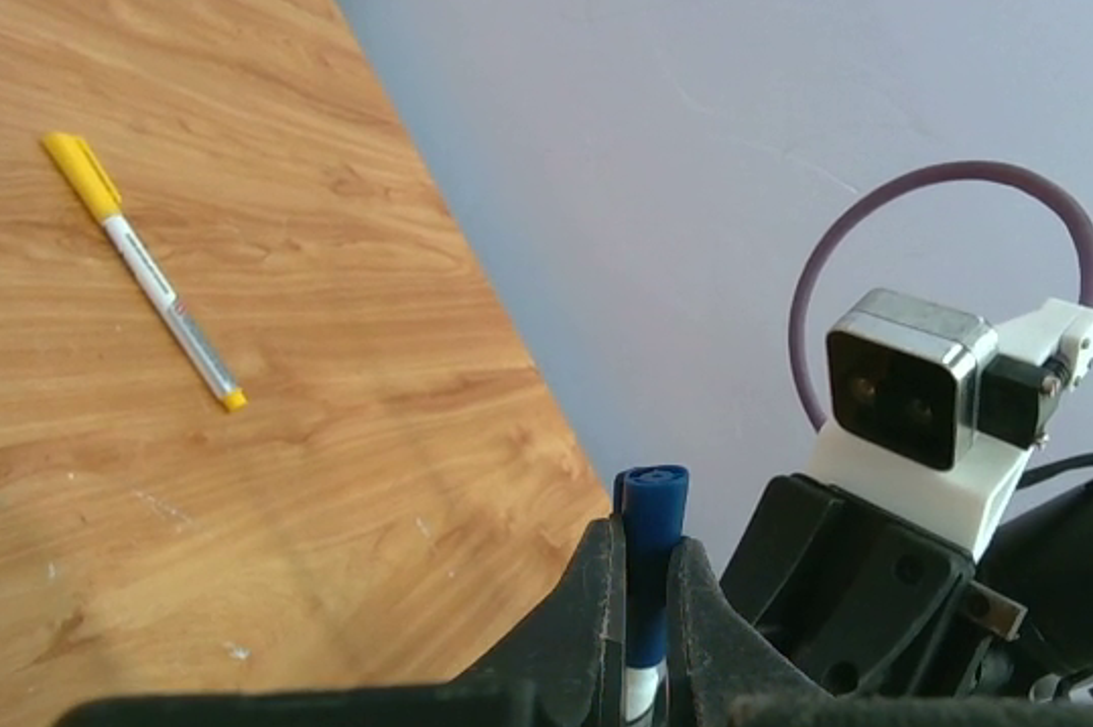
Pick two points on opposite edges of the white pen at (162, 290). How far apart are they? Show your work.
Physical size ≈ 14.1 cm
Edges: (57, 133), (240, 406)
Size in pixels = sqrt((240 - 57)^2 + (406 - 133)^2) = 329 px
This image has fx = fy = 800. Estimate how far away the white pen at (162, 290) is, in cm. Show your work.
Distance from the camera = focal length * physical size / size in pixels = 800 * 14.1 / 329 = 34.3 cm
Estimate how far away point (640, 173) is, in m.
0.745
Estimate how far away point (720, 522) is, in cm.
78.7
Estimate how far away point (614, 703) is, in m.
0.073
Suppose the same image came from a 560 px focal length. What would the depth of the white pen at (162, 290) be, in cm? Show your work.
Distance from the camera = focal length * physical size / size in pixels = 560 * 14.1 / 329 = 24.0 cm
